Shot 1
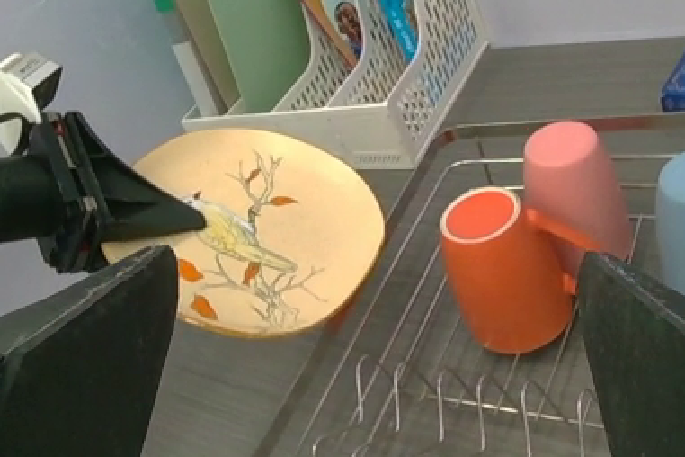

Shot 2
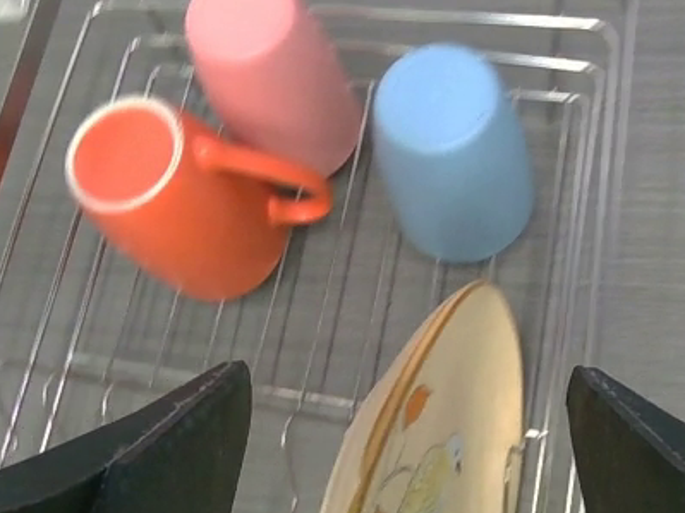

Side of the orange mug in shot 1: right.
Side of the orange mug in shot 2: left.
